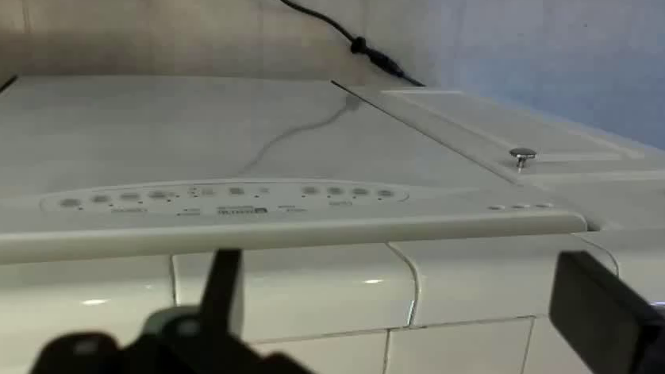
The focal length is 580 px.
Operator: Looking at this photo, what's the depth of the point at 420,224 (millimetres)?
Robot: 454 millimetres.
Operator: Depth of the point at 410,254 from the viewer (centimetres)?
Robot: 40.1 centimetres.
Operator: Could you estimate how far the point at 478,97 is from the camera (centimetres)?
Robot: 113.7 centimetres.
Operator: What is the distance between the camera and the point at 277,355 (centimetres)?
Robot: 9.6 centimetres.
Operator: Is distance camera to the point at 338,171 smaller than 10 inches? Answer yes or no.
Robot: No.
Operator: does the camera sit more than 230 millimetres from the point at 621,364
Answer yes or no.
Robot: No.
